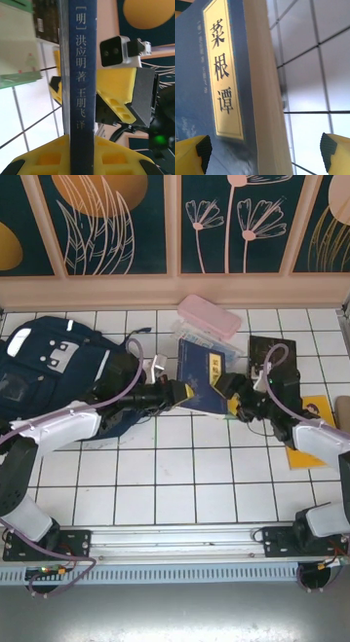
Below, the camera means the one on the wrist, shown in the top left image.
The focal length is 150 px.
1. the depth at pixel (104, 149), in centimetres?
7.3 centimetres
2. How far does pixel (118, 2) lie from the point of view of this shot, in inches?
23.4 inches
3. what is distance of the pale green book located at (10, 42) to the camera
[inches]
9.0 inches
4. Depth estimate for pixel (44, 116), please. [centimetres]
32.2 centimetres
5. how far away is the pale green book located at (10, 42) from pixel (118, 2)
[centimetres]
50.9 centimetres
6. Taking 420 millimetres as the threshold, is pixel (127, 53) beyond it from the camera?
No
